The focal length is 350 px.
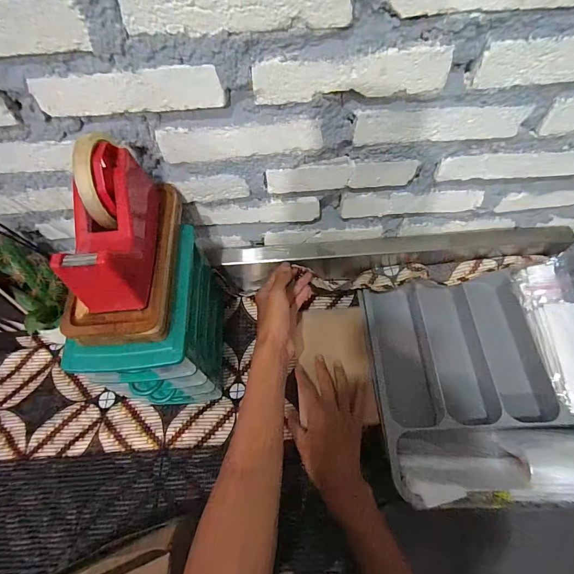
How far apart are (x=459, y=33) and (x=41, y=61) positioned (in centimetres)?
38.3

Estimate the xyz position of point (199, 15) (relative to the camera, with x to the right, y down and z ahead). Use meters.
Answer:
(-0.074, -0.229, 0.299)

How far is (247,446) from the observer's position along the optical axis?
35.5cm

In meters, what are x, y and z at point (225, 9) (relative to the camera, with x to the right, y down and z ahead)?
(-0.051, -0.231, 0.296)

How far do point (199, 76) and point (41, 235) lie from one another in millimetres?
371

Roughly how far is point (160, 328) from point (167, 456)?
255 millimetres

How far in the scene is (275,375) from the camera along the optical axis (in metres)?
0.403

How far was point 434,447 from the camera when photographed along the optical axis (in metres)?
0.504

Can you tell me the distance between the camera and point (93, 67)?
330 millimetres

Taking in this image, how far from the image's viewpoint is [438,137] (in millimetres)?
414

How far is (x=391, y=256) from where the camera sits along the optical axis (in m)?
0.590

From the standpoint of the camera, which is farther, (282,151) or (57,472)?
(57,472)

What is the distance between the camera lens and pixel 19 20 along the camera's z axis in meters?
0.295

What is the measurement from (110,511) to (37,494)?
113mm

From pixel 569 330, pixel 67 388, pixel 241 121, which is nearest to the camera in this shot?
pixel 241 121

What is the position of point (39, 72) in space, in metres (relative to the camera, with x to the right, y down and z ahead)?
(-0.232, -0.201, 0.333)

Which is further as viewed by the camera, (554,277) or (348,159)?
(554,277)

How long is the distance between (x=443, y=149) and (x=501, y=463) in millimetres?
417

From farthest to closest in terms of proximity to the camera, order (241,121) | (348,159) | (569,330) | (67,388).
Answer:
(67,388), (569,330), (348,159), (241,121)

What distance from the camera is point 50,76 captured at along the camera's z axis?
13.21 inches

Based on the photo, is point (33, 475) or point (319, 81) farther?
point (33, 475)

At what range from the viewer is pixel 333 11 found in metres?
0.302

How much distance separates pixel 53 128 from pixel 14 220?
0.194 metres
